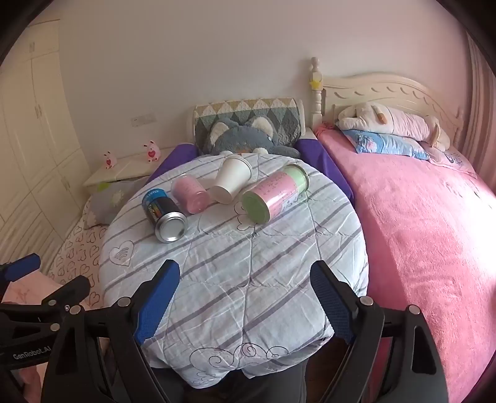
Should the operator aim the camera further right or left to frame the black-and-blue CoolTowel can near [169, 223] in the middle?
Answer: left
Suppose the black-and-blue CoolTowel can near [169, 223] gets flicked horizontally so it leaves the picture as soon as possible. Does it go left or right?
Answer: left
